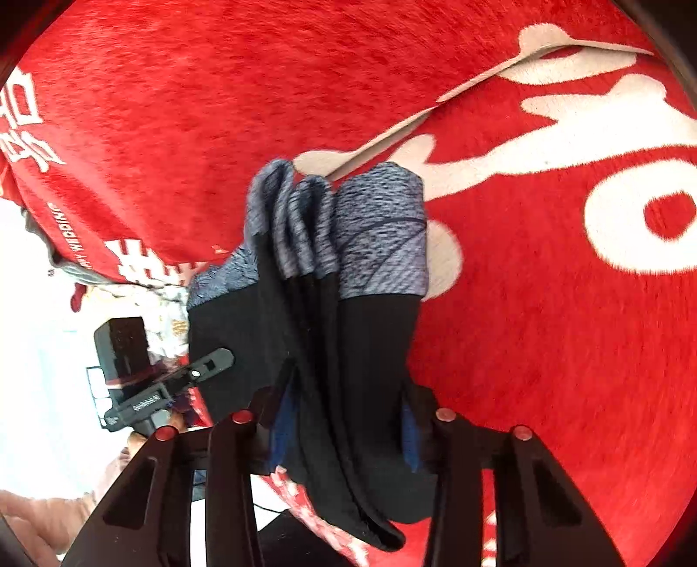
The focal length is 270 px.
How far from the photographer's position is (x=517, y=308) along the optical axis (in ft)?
0.367

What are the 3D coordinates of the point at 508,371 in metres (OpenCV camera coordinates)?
(0.083, 0.038, 0.112)

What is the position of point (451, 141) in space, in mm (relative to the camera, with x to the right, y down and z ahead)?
(69, -100, 141)

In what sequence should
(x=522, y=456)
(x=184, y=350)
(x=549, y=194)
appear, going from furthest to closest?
(x=184, y=350), (x=549, y=194), (x=522, y=456)

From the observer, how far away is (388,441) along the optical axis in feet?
0.340

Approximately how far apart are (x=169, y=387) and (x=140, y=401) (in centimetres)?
4.0

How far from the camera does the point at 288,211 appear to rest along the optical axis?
0.112 m

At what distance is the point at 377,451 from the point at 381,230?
3.75 inches

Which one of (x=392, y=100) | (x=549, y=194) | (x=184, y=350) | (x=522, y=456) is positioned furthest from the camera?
(x=184, y=350)

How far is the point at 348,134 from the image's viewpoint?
0.162 m

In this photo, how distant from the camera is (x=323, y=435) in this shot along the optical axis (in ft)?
0.362

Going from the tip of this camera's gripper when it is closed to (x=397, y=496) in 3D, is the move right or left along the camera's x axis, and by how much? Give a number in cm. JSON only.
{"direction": "right", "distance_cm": 2.7}

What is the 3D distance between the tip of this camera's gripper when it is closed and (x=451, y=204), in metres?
0.112

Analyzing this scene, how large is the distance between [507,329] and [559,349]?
0.099 ft

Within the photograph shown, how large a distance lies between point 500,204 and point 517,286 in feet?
0.147

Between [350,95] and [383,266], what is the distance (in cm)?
11.2

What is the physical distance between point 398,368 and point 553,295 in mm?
82

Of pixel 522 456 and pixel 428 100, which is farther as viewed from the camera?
pixel 428 100

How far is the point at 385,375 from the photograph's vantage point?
0.104 meters

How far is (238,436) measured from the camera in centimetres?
6.9

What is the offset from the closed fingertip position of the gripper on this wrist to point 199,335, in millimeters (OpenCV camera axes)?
(-132, -1, 88)

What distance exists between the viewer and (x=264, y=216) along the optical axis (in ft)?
0.368

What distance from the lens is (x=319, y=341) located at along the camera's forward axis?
4.43 inches

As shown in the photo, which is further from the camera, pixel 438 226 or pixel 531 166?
pixel 438 226

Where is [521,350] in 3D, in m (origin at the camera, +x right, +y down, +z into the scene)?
(0.087, 0.026, 0.108)

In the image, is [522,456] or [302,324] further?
[302,324]

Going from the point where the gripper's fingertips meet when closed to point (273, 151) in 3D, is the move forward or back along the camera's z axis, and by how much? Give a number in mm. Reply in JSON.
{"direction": "forward", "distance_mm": 50}
